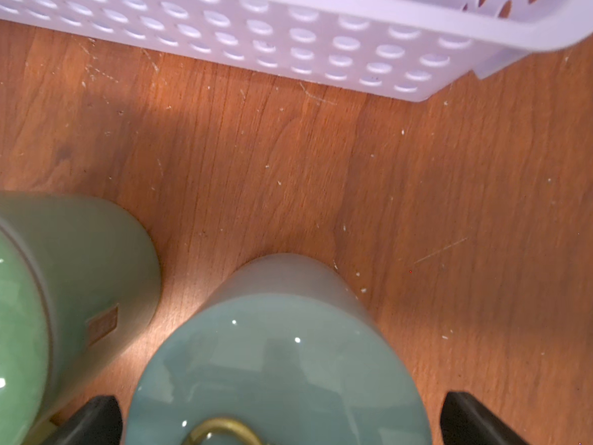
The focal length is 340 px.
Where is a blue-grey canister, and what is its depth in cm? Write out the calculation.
Pixel: (275, 371)
Edge pixels: (134, 392), (418, 392)
Span in the image = 418 - 134 = 284 px
Real span ≈ 7.0 cm
Depth = focal length × real span / span in the image = 340 × 7.0 / 284 = 8.4 cm
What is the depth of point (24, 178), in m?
0.17
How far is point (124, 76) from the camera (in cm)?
16.4
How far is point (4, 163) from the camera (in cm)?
16.9
